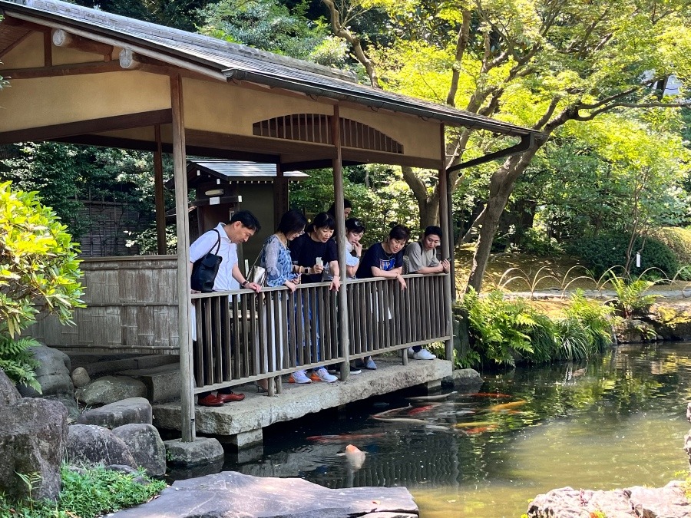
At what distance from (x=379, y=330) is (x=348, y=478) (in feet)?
11.8

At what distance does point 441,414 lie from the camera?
9766 millimetres

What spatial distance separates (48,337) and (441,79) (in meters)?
9.54

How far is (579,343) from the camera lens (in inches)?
587

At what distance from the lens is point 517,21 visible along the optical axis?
43.3ft

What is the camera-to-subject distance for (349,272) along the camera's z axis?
9953 millimetres

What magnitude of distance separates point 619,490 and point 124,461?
146 inches

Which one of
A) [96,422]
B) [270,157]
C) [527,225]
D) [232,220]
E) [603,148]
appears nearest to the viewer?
[96,422]

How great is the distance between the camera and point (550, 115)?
14.6m

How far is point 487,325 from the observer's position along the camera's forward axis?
13469 millimetres

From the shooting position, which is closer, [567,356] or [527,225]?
[567,356]

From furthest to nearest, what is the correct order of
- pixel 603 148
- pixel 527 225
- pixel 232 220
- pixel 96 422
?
pixel 527 225 → pixel 603 148 → pixel 232 220 → pixel 96 422

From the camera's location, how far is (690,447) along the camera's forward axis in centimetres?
478

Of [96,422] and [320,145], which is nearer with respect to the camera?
[96,422]

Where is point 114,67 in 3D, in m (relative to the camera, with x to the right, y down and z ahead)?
(-2.21, -1.83, 7.45)

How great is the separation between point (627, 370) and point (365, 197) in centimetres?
880

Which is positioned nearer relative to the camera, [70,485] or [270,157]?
[70,485]

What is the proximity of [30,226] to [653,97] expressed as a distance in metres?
12.5

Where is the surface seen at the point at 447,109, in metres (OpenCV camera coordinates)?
(1.44, -2.11, 10.98)

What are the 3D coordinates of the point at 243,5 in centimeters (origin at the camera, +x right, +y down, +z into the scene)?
(-238, -592, 1820)

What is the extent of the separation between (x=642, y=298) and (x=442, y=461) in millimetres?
10666

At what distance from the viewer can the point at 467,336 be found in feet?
43.2

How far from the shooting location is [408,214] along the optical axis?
832 inches
